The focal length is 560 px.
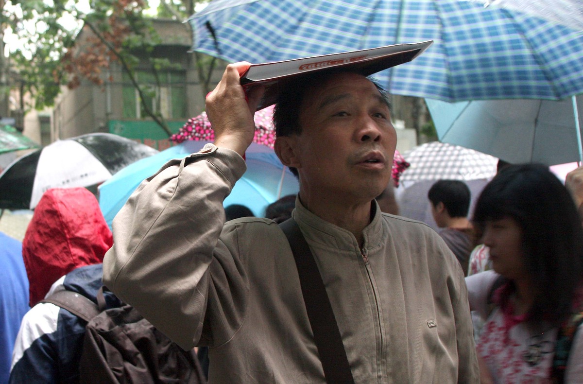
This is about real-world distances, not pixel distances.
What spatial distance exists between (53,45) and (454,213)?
1110cm

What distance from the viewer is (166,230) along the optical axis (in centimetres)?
136

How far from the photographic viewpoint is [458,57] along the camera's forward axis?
309 cm

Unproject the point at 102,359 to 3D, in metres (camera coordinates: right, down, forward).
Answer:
(-0.73, 0.64, 2.17)

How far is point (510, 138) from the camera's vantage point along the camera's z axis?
394 centimetres

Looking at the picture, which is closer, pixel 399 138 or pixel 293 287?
pixel 293 287

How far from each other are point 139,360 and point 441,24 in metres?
2.22

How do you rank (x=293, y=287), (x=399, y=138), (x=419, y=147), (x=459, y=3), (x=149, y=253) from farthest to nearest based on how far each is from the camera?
(x=399, y=138) > (x=419, y=147) > (x=459, y=3) > (x=293, y=287) > (x=149, y=253)

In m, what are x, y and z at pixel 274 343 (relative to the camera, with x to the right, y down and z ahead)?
(-0.05, 0.41, 1.53)

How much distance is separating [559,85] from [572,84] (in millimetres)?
59

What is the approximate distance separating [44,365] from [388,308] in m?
1.41

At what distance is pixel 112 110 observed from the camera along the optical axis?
1800cm

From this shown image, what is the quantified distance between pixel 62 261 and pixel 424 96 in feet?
6.67

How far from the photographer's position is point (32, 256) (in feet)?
8.93

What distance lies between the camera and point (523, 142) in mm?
3902

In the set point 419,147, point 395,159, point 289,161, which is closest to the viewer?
point 289,161

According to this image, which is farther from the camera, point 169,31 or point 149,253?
point 169,31

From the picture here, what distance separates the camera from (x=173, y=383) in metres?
2.38

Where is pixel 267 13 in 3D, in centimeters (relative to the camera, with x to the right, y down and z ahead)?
(-14, -103, 324)

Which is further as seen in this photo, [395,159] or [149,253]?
[395,159]

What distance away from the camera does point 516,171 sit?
6.93ft

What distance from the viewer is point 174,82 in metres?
17.9

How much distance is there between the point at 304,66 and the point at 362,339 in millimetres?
764
